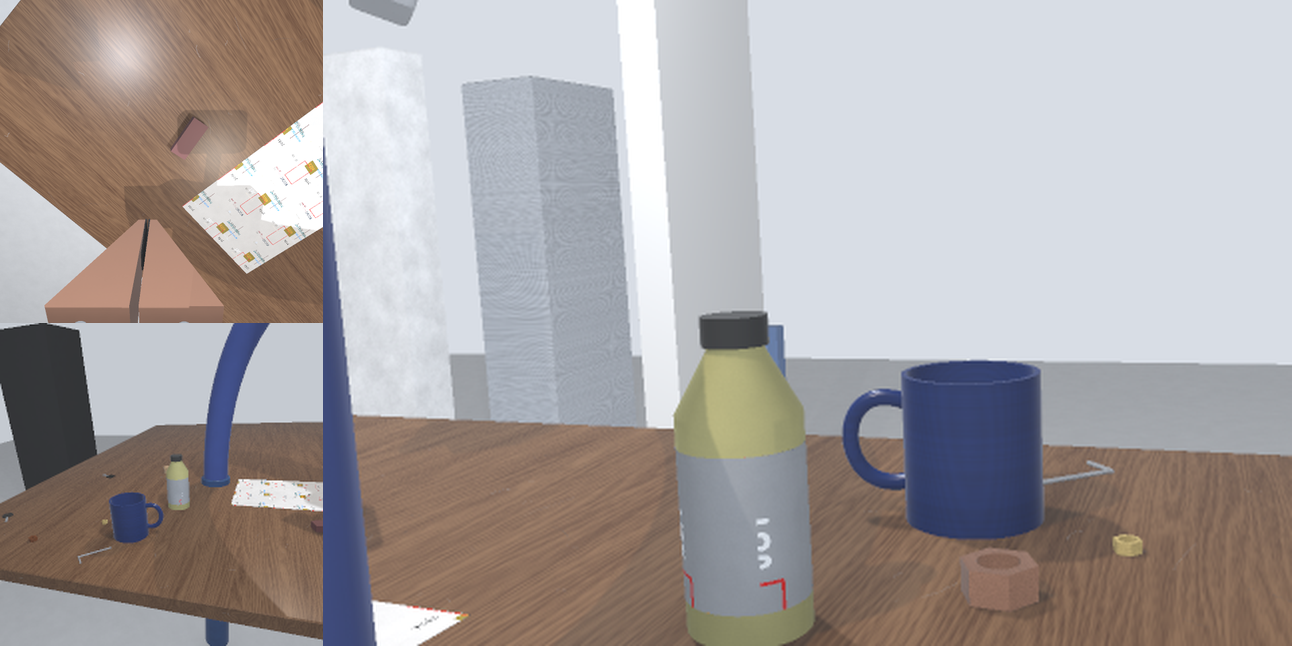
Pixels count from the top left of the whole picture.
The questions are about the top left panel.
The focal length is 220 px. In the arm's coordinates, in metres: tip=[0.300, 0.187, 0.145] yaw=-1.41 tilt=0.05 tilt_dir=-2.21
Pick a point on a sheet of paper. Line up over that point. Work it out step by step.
Sheet of paper: pixel (288, 186)
Spot straight below the gripper: (151, 145)
Offset right in the image ~ 0.236 m
Offset up in the image ~ -0.075 m
Image right, in the arm's axes = (cos(yaw), sin(yaw)) = (cos(-1.41), sin(-1.41)) = (0.160, -0.987)
Image up, in the arm's axes = (-sin(yaw), cos(yaw)) = (0.987, 0.160)
Move = offset right * image right + offset up * image up = 0.236 * (0.160, -0.987) + (-0.075) * (0.987, 0.160) = (-0.036, -0.245) m
Goal = tip + move = (0.300, 0.187) + (-0.036, -0.245) = (0.264, -0.058) m
Distance to move = sqrt((-0.036)**2 + (-0.245)**2) = 0.248 m
Lined up before moving (within 0.02 m)? 0.248 >= 0.02, so no
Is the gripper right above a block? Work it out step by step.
Block: pixel (188, 138)
Spot straight below the gripper: (151, 145)
Offset right in the image ~ 0.056 m
Offset up in the image ~ 0.016 m
Image right, in the arm's axes = (cos(yaw), sin(yaw)) = (cos(-1.41), sin(-1.41)) = (0.160, -0.987)
Image up, in the arm's axes = (-sin(yaw), cos(yaw)) = (0.987, 0.160)
Move = offset right * image right + offset up * image up = 0.056 * (0.160, -0.987) + 0.016 * (0.987, 0.160) = (0.025, -0.053) m
Goal = tip + move = (0.300, 0.187) + (0.025, -0.053) = (0.325, 0.134) m
Distance to move = sqrt(0.025**2 + (-0.053)**2) = 0.059 m
Lined up (within 0.02 m)? 0.059 >= 0.02, so no
